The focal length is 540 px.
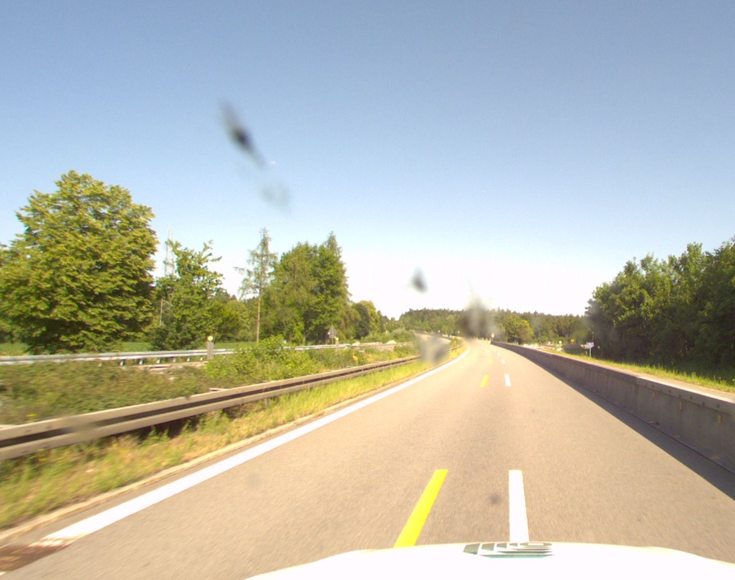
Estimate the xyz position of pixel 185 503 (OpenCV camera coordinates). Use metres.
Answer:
(-1.66, 2.04, 5.64)

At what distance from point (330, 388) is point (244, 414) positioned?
293 centimetres

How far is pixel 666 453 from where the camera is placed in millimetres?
6301

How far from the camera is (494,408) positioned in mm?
11528

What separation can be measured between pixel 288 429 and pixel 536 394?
7.22m

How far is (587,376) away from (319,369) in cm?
828

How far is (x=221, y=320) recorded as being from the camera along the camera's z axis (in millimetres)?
45734

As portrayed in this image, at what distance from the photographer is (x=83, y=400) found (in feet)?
24.6

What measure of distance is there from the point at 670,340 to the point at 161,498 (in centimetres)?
3384

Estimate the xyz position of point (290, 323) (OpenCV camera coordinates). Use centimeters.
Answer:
(-803, 398, 6569)

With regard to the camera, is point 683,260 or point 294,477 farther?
point 683,260

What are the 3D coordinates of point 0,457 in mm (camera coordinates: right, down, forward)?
(-3198, 1537, 5774)

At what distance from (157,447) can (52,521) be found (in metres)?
2.45

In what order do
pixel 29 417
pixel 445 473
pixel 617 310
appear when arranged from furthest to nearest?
pixel 617 310 > pixel 29 417 > pixel 445 473

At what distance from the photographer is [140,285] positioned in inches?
1274

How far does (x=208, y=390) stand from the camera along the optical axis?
30.8 feet

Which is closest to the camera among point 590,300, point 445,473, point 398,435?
point 445,473

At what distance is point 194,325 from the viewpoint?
125 feet

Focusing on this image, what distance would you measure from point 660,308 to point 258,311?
34.0m

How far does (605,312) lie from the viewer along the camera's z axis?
5387cm

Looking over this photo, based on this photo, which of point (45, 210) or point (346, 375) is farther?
point (45, 210)

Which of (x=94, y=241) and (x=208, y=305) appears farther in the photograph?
(x=208, y=305)

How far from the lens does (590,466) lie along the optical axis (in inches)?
229
